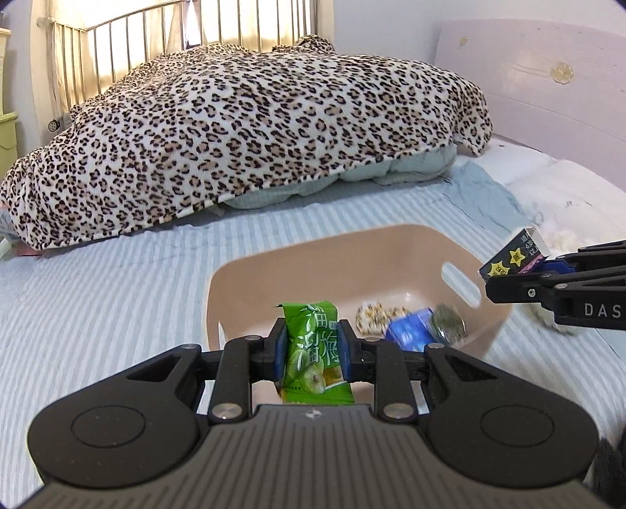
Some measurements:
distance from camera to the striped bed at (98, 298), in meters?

0.415m.

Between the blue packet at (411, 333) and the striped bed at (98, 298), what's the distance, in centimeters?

50.8cm.

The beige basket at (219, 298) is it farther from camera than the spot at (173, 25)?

No.

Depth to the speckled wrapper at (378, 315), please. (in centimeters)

37.3cm.

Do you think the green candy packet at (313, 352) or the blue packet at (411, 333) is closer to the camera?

The green candy packet.

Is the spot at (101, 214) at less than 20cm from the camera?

No.

